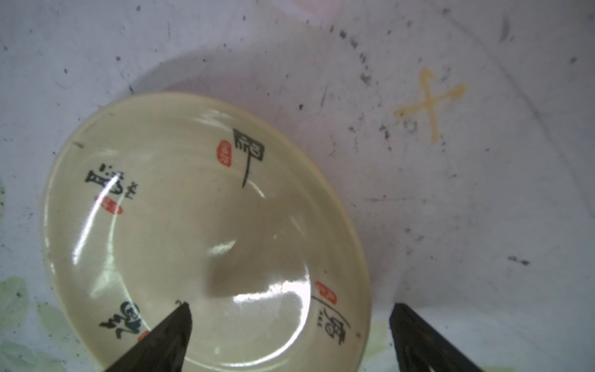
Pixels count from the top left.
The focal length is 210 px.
Where does the cream plate at x=199, y=232 lie vertically with respect to the gripper's line of approach, according to the wrist camera?
up by 1.1 inches
how far is the cream plate at x=199, y=232 in front of gripper along the direction its pointing
approximately 0.9 inches
Does the cream plate at x=199, y=232 lie left or right of the jaws?
left
